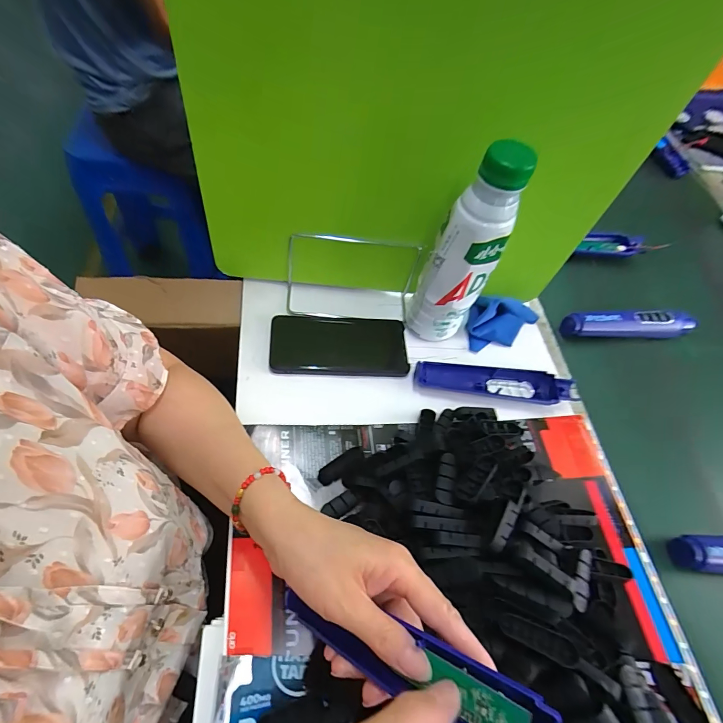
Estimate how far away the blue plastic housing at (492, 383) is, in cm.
41.7
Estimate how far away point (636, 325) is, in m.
0.467
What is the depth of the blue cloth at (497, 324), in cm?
45.2
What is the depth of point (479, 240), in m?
0.346
